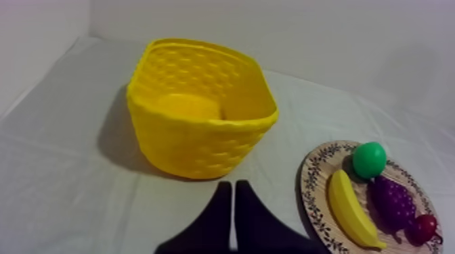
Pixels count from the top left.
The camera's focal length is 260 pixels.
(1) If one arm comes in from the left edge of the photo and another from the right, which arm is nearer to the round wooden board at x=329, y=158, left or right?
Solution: right
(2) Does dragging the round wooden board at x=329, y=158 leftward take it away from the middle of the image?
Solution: no
